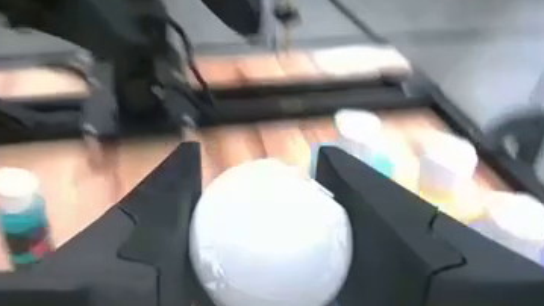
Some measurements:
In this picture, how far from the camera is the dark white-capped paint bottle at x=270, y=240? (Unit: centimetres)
7.8 centimetres
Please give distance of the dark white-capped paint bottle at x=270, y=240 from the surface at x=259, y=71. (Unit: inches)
24.7 inches
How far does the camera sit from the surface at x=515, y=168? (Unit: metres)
0.528 metres
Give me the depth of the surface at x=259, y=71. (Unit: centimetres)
69.2 centimetres
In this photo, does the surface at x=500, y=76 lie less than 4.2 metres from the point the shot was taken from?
Yes
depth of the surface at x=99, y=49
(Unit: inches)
5.5 inches
